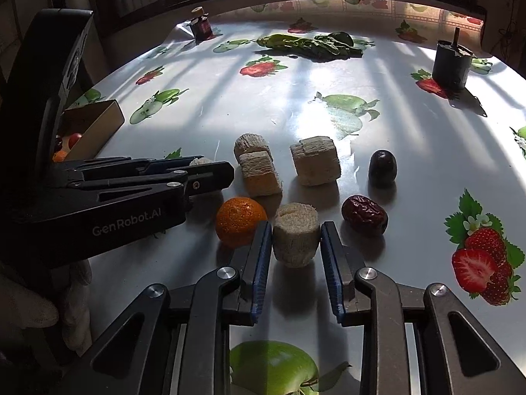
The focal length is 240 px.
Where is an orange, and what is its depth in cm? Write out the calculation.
Pixel: (237, 218)
Edge pixels: (222, 243), (253, 199)
Size in the image = sqrt((253 - 222)^2 + (243 - 199)^2) = 54 px
Actual size ≈ 3.3 cm
Depth = focal length * actual size / size in the image = 240 * 3.3 / 54 = 14.7 cm
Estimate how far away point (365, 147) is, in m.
0.20
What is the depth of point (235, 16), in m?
0.59
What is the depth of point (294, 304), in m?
0.12
